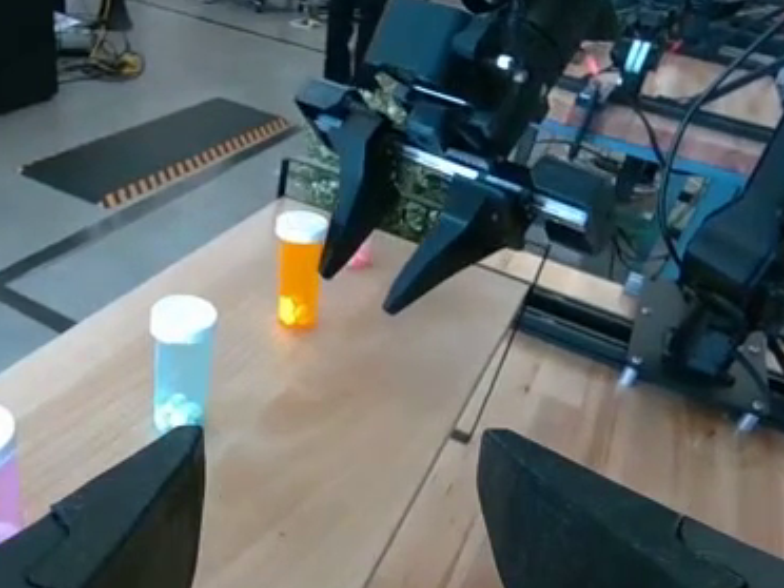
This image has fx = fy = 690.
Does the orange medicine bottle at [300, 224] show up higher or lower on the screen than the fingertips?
Higher.
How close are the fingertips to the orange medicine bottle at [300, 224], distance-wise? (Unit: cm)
About 26.4 centimeters.
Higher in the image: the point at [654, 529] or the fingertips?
The fingertips.
